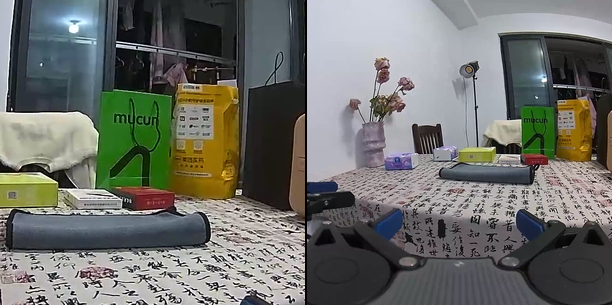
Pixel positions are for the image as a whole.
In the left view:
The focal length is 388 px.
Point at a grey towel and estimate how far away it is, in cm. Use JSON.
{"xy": [108, 229], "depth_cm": 53.2}
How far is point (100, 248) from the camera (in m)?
0.530
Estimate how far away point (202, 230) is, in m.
0.564
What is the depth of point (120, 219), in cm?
57.4
